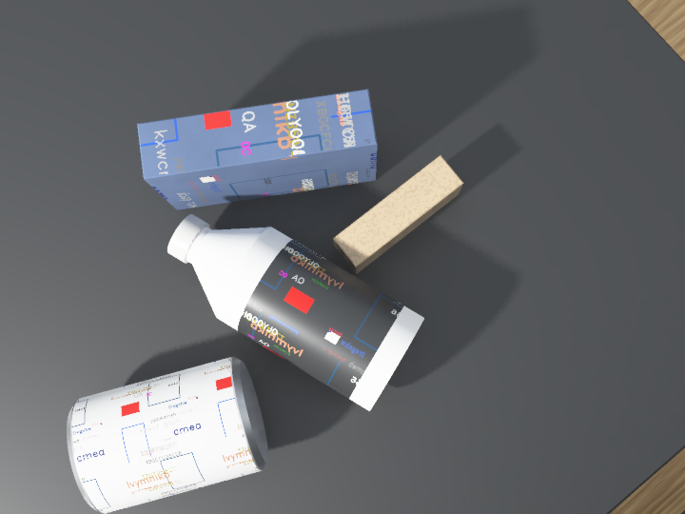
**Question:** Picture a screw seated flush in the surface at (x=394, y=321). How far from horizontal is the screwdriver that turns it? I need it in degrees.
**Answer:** 52

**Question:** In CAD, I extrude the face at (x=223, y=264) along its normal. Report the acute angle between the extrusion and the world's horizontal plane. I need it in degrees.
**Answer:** 56

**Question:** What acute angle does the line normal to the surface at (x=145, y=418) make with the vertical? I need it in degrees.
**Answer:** 20

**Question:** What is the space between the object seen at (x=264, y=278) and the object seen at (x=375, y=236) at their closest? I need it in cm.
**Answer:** 0.5

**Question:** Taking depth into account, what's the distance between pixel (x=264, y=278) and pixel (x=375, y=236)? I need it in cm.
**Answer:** 8.1

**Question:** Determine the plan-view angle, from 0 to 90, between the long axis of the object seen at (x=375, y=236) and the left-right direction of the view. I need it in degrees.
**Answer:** 38

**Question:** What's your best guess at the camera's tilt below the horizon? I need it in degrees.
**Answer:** 82

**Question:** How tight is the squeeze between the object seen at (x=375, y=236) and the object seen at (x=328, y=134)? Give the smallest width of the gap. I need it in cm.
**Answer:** 2.0

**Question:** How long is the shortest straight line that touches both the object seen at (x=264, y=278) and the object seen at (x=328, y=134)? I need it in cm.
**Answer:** 1.2

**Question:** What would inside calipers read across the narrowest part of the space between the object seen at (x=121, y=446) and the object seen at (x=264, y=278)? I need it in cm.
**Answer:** 1.5

